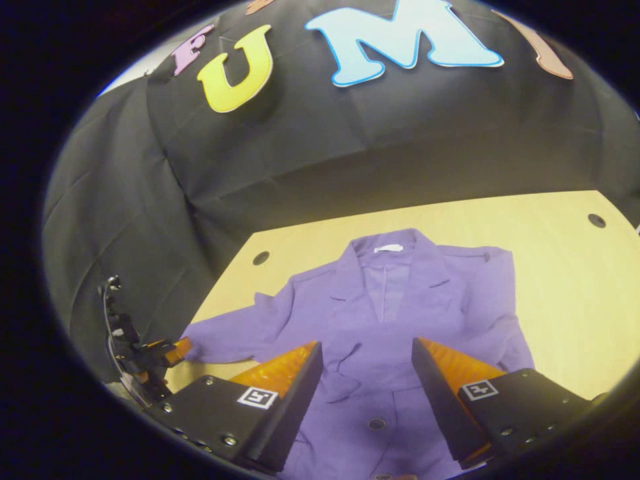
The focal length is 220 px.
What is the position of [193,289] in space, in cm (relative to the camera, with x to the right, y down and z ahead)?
(-71.9, 29.7, 101.6)

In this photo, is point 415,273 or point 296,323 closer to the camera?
point 415,273

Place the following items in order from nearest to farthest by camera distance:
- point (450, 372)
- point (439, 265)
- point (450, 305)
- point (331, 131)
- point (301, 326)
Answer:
point (450, 372), point (450, 305), point (439, 265), point (301, 326), point (331, 131)

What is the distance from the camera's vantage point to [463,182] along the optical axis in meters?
0.390

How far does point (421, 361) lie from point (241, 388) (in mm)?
107

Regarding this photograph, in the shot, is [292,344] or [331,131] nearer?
[292,344]

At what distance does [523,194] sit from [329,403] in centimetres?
62.6

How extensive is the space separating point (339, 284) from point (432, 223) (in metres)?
0.250

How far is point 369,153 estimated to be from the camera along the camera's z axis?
1.415 feet

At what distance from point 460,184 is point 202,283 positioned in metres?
1.186

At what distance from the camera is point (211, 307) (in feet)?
1.657

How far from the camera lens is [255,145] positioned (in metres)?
0.542

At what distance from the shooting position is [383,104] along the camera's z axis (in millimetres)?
339

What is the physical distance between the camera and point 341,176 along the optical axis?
501mm

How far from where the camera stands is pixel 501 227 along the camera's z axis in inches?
12.30

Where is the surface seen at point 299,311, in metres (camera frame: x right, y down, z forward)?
(-0.043, 0.148, 0.379)

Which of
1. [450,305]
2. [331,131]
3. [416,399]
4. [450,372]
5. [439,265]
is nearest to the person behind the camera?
[450,372]

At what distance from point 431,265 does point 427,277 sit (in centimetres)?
2.7

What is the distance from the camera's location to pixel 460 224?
37.3cm

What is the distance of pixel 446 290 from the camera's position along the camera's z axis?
10.53 inches

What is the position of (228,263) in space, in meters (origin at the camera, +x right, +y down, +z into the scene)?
(-0.422, 0.113, 0.910)

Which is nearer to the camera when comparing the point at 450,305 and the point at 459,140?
the point at 450,305

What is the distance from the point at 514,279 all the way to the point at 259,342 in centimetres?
43.1
